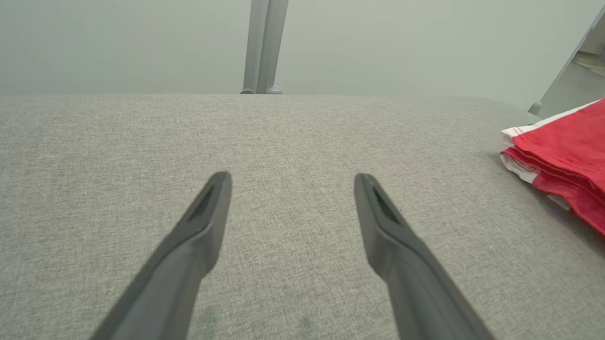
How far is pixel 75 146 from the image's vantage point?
0.209 m

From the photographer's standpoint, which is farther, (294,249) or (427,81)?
(427,81)

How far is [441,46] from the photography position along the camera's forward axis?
0.798 metres

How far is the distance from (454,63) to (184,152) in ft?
2.775

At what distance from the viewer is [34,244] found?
14.4cm

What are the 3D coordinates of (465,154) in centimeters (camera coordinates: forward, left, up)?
(32.7, -16.8, 1.6)

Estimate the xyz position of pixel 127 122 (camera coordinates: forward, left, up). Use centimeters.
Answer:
(24.9, 15.0, 4.1)

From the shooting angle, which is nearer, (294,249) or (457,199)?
(294,249)

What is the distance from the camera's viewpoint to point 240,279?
0.517 ft

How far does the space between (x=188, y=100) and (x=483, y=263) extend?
0.982 ft

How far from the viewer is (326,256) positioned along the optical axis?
182mm

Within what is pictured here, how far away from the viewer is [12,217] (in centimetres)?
15.2

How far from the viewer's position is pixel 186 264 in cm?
7.1

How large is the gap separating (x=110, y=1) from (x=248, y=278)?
0.533 meters

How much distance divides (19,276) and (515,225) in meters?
0.323

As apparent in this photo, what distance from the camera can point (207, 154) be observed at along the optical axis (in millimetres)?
232

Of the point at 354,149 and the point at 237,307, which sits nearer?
the point at 237,307

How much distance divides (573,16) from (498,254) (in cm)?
108.1

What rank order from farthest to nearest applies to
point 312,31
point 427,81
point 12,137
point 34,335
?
point 427,81 > point 312,31 > point 12,137 > point 34,335

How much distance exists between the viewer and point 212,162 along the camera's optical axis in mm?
226

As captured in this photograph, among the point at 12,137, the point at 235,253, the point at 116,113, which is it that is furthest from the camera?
the point at 116,113

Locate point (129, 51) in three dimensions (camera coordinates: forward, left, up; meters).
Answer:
(0.518, 0.311, 0.214)

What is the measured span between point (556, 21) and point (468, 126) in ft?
2.648
